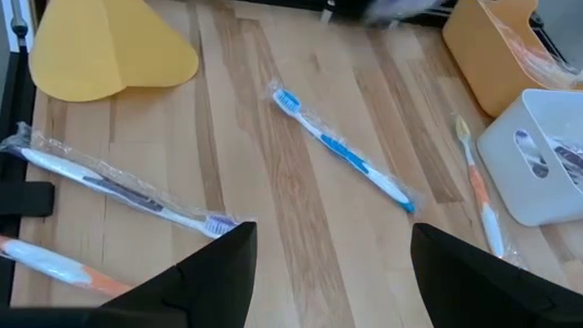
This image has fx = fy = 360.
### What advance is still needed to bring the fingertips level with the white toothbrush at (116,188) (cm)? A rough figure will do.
15

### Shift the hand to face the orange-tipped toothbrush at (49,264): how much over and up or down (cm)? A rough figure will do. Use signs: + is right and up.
-18, -8

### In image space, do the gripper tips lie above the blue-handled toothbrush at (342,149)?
no

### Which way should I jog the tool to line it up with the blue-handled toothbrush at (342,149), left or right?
right

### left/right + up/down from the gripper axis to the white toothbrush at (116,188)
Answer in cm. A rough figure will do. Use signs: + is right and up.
-15, -5

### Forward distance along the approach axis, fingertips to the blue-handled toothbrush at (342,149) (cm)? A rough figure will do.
25

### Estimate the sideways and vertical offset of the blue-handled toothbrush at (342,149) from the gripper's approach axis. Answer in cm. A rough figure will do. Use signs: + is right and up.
3, -4

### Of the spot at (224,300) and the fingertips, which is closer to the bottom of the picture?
the spot at (224,300)

